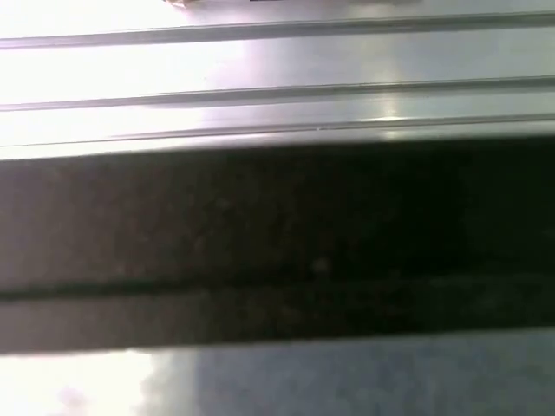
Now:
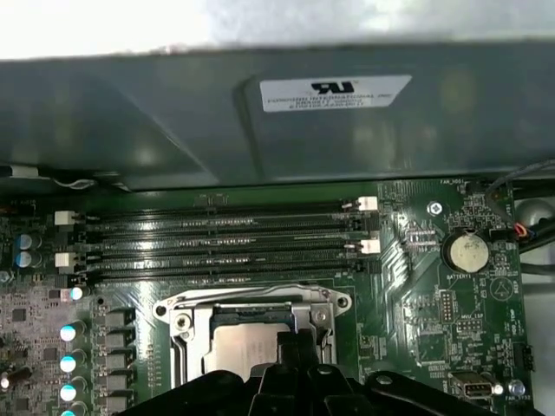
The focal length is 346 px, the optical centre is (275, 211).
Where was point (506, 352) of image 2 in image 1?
out of view
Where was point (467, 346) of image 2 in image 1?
out of view
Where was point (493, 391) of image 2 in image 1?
out of view
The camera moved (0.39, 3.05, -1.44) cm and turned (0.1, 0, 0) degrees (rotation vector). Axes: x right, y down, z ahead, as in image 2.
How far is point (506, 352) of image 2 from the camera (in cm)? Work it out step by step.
In image 1: out of view, so can't triangulate
Depth by eye ≈ 17.7 cm
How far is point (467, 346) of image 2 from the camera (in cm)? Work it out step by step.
In image 1: out of view, so can't triangulate
Depth by eye ≈ 17.7 cm
